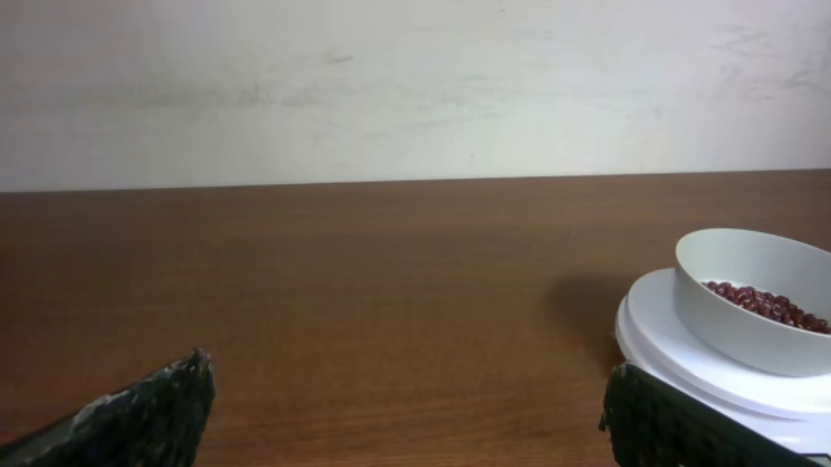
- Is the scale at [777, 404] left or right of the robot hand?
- Right.
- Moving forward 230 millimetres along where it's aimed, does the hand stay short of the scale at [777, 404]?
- No.
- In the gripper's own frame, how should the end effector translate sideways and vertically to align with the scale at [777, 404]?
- 217 millimetres to the right / 130 millimetres down.
